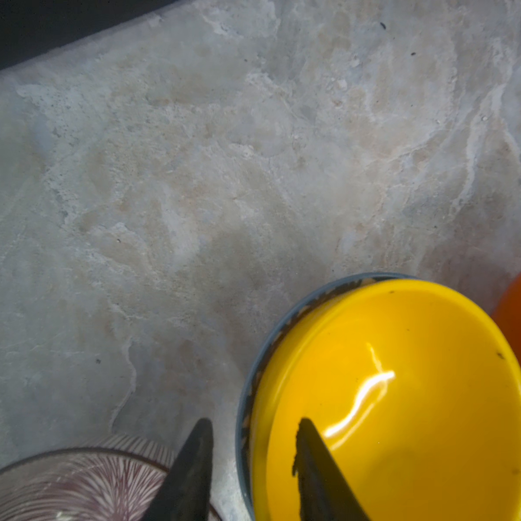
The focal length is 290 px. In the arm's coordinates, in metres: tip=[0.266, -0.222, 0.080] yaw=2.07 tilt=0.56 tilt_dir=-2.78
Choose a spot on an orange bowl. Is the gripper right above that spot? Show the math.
Orange bowl: at (520, 310)
Where the gripper would land: (252, 435)
Gap right in the picture ~ 0.130 m
Gap up in the picture ~ 0.035 m
Picture right, in the arm's axes = (cos(yaw), sin(yaw)) = (cos(2.07), sin(2.07)) = (-0.479, 0.878)
Picture up, in the arm's axes = (-sin(yaw), cos(yaw)) = (-0.878, -0.479)
Move = gap right * picture right + gap up * picture up = 0.130 * (-0.479, 0.878) + 0.035 * (-0.878, -0.479) = (-0.093, 0.097) m
Target = tip + move = (0.266, -0.222) + (-0.093, 0.097) = (0.173, -0.125) m
Distance to move = sqrt((-0.093)**2 + 0.097**2) = 0.134 m
Lined up (within 0.02 m)? 0.134 >= 0.02, so no
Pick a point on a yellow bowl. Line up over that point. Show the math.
Yellow bowl: at (396, 364)
Where the gripper would land: (252, 435)
Gap right in the picture ~ 0.071 m
Gap up in the picture ~ 0.011 m
Picture right, in the arm's axes = (cos(yaw), sin(yaw)) = (cos(2.07), sin(2.07)) = (-0.479, 0.878)
Picture up, in the arm's axes = (-sin(yaw), cos(yaw)) = (-0.878, -0.479)
Move = gap right * picture right + gap up * picture up = 0.071 * (-0.479, 0.878) + 0.011 * (-0.878, -0.479) = (-0.044, 0.057) m
Target = tip + move = (0.266, -0.222) + (-0.044, 0.057) = (0.222, -0.165) m
Distance to move = sqrt((-0.044)**2 + 0.057**2) = 0.072 m
Lined up before moving (within 0.02 m)? 0.072 >= 0.02, so no
